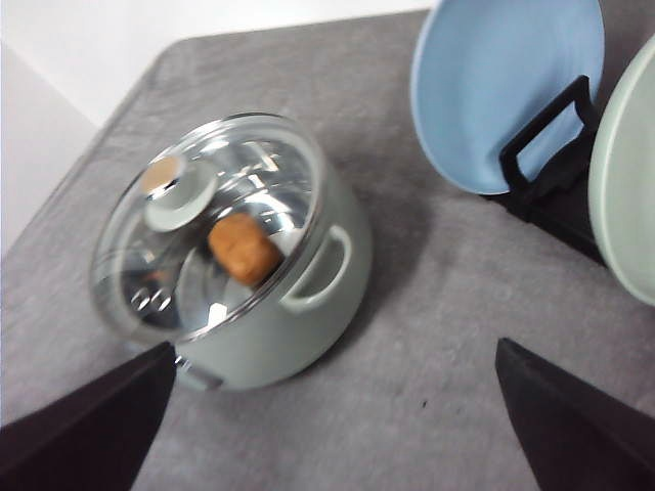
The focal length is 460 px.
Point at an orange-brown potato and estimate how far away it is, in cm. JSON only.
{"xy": [239, 244], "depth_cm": 43.1}
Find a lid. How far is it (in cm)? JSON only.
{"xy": [160, 285], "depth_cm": 46.2}
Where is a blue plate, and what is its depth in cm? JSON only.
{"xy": [494, 58], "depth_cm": 40.5}
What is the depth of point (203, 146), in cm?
46.7
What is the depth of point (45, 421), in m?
0.082
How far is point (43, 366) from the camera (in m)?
0.607
